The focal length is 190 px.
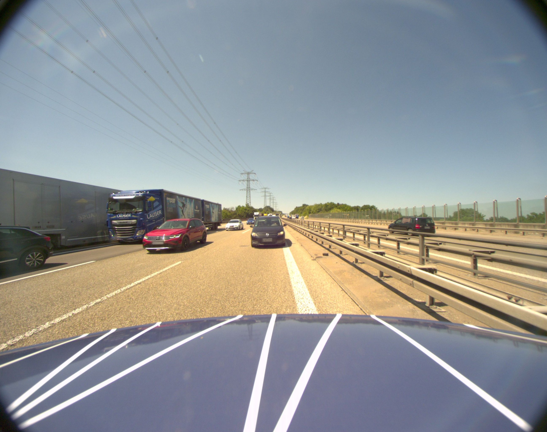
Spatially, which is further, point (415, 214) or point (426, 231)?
point (415, 214)

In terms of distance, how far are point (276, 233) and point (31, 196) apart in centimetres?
1239

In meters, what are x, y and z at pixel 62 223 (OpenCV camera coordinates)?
(-12.05, 0.29, 10.91)

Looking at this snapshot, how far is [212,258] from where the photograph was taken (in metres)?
7.94

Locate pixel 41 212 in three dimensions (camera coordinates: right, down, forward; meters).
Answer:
(-12.10, -0.29, 9.97)

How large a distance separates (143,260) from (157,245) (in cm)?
81

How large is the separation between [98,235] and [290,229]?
1699 centimetres

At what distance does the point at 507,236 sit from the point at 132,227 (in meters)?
31.2

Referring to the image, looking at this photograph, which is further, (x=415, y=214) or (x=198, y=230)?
(x=415, y=214)

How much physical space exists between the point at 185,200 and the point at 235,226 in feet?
24.2

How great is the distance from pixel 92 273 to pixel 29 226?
708cm

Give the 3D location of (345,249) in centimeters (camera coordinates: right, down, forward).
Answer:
(194, 86, 524)

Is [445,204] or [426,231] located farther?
[445,204]

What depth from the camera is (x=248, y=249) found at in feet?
33.0

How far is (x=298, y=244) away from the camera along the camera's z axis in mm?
11184

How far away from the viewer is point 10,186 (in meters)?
8.84

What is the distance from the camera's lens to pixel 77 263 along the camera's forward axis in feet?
25.8

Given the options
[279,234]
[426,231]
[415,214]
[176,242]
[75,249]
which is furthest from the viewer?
[415,214]

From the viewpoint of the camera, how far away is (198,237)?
1115 cm

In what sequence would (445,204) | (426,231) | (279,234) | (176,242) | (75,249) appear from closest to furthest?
1. (176,242)
2. (279,234)
3. (75,249)
4. (426,231)
5. (445,204)

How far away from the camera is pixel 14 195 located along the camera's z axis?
897 cm

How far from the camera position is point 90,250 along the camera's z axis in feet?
37.0

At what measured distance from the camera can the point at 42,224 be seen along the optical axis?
998cm
